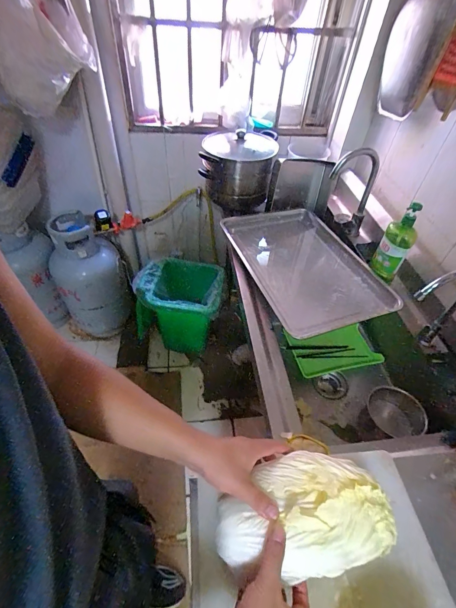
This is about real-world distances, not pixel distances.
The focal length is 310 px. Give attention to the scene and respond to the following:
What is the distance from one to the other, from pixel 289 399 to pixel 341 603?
1.271ft

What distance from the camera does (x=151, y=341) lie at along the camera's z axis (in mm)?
1704

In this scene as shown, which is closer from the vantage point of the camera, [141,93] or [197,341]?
[141,93]

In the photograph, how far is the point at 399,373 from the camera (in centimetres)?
95.0

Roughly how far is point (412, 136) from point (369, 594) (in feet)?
3.946

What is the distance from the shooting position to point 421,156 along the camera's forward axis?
102.0 centimetres

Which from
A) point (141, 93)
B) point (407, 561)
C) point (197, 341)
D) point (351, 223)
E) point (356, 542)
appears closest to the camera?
point (356, 542)

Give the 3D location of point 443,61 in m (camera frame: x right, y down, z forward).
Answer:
(0.590, -0.663, 0.850)

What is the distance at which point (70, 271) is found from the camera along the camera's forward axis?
4.701ft

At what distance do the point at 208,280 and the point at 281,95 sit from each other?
93.8 cm

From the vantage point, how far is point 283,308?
3.165 feet

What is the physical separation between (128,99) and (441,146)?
4.157 feet

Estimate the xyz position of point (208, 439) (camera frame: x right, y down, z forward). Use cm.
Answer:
(-2.7, 18.2, 41.8)

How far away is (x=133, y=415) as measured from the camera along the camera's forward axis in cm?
41.9

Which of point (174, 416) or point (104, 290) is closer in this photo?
point (174, 416)

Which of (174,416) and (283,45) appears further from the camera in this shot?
(283,45)

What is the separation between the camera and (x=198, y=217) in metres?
1.742

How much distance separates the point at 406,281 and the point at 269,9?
1.240 metres

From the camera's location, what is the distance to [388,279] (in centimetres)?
103.3

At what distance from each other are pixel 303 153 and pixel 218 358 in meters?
1.132

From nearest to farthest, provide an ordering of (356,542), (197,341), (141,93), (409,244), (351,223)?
(356,542)
(409,244)
(351,223)
(141,93)
(197,341)

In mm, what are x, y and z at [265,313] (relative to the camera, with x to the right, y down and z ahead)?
(118, 30, 985)

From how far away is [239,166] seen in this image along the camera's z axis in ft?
3.824
